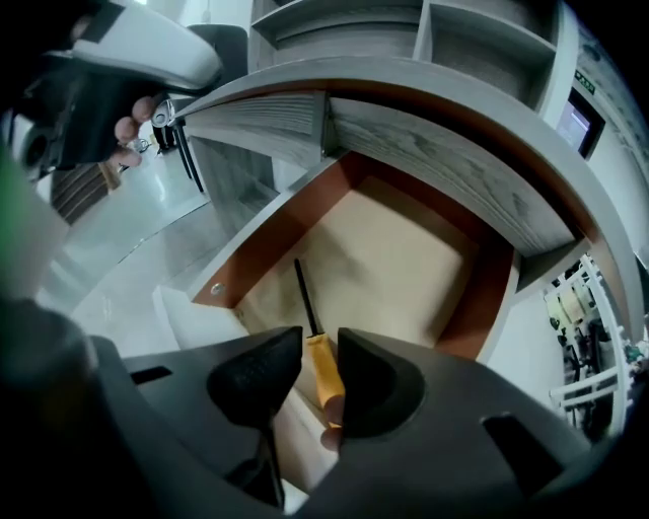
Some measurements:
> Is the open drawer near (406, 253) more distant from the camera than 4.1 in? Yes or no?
yes
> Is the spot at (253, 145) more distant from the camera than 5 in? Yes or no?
yes
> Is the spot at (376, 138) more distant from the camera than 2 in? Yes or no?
yes
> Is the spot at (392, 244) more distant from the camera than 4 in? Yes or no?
yes
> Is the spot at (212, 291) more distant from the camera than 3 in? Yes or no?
yes
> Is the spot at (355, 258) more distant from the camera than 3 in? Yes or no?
yes
